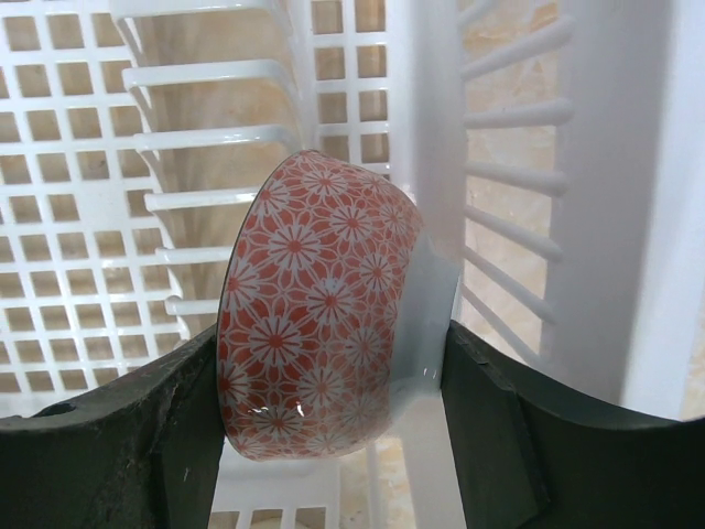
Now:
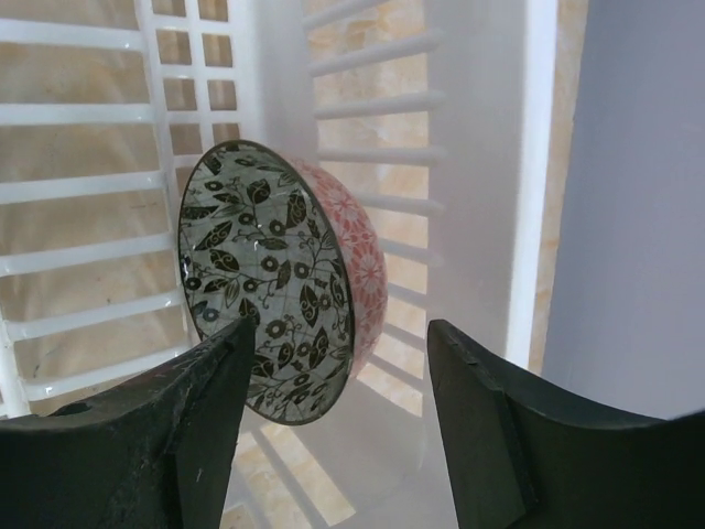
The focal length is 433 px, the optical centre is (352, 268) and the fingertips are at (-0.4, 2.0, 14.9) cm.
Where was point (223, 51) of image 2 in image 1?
[380, 61]
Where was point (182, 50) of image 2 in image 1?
[337, 65]
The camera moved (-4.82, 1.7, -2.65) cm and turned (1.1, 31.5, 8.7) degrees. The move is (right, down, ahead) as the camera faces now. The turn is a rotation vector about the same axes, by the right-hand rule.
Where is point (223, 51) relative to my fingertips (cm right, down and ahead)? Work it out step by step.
In image 1: (380, 61)
Lens distortion: small
Corrected for the turn = (380, 61) rotated by (-1.1, -31.5, -8.7) degrees = (87, 59)
Disparity in x = 87 - 223 = -136 px
Pixels from centre = 87 - 352 = -265 px
Depth = (focal length · move right - pixels from centre · move ahead) / disparity = (433 · (-4.82) - (-265) · (-2.65)) / (-136) = (-2087.06 - 702.25) / (-136) = -2789.31 / (-136) = 20.5 cm
Right of the camera ≈ -6.2 cm
Down from the camera ≈ -10.4 cm
Offset = (right, down, depth) - fingertips = (-6.2, -10.4, 20.5) - (-0.4, 2.0, 14.9) = (-5.8, -12.4, 5.6) cm
Between the fingers? no
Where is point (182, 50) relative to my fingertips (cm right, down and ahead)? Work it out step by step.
In image 1: (337, 65)
Lens distortion: small
Corrected for the turn = (337, 65) rotated by (-1.1, -31.5, -8.7) degrees = (27, 58)
Disparity in x = 27 - 182 = -155 px
Pixels from centre = 27 - 352 = -325 px
Depth = (focal length · move right - pixels from centre · move ahead) / disparity = (433 · (-4.82) - (-325) · (-2.65)) / (-155) = (-2087.06 - 861.25) / (-155) = -2948.31 / (-155) = 19.0 cm
Right of the camera ≈ -7.6 cm
Down from the camera ≈ -9.7 cm
Offset = (right, down, depth) - fingertips = (-7.6, -9.7, 19.0) - (-0.4, 2.0, 14.9) = (-7.2, -11.7, 4.1) cm
Between the fingers? no
